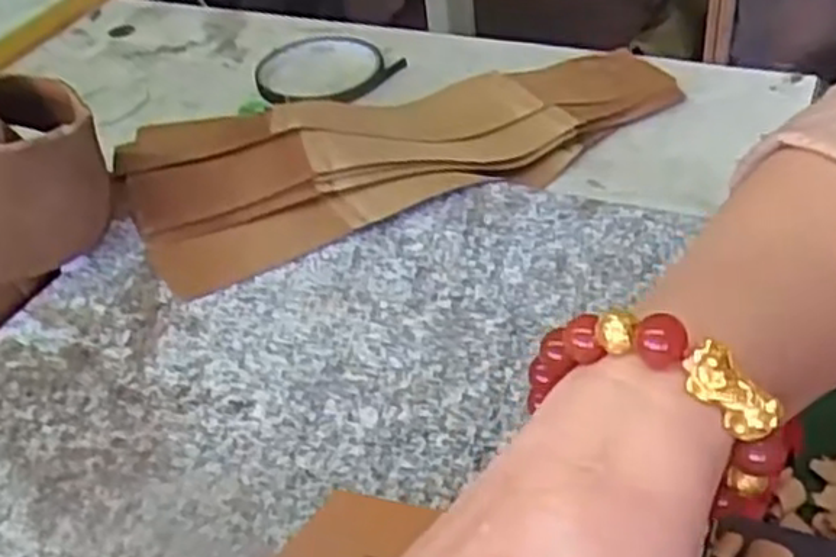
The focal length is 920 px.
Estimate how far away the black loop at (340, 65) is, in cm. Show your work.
Edges: (254, 71), (407, 65)
True size: about 10.3 cm
Size in the image = sqrt((407 - 254)^2 + (71 - 65)^2) = 153 px
Distance = focal length * true size / size in the image = 920 * 10.3 / 153 = 61.9 cm
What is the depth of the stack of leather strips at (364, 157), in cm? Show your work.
Edges: (138, 230), (656, 66)
True size: about 31.3 cm
Size in the image = sqrt((656 - 138)^2 + (230 - 66)^2) = 543 px
Distance = focal length * true size / size in the image = 920 * 31.3 / 543 = 53.0 cm
